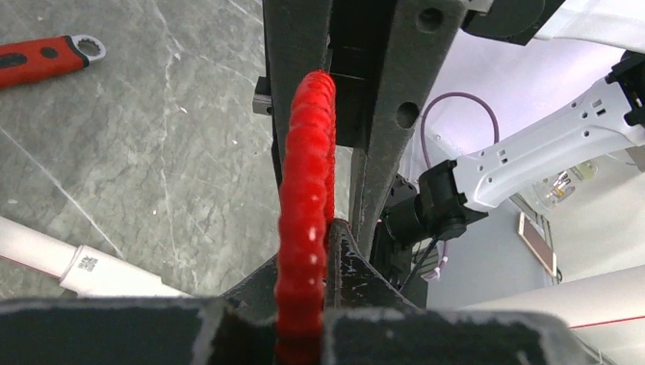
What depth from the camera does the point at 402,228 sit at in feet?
1.877

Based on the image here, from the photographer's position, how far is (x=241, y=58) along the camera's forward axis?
0.566 meters

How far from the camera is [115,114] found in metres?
0.420

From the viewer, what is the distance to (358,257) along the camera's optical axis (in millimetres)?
103

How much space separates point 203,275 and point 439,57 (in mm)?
342

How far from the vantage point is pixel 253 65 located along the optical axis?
1.892 ft

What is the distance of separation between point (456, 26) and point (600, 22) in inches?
7.15

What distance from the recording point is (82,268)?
317mm

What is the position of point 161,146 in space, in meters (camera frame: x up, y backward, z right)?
(0.037, -0.437, -0.166)

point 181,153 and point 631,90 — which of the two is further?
point 181,153

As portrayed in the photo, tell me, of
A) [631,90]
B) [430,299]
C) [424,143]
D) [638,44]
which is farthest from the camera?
[424,143]

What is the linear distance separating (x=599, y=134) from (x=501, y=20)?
9.86 inches

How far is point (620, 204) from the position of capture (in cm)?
102.9

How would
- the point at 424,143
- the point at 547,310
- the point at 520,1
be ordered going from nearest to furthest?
the point at 520,1 → the point at 547,310 → the point at 424,143

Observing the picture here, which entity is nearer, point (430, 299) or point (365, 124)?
point (365, 124)

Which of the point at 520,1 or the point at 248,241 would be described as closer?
the point at 520,1

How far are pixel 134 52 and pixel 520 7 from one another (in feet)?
1.332

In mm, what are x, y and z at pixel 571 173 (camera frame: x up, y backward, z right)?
(20, -955, 594)

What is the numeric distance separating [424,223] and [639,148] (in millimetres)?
612

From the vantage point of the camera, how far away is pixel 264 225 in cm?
47.7

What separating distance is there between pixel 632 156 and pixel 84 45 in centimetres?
99.6

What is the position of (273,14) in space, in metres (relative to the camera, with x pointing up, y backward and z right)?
(0.051, -0.128, -0.015)

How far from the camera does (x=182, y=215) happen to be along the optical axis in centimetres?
42.1
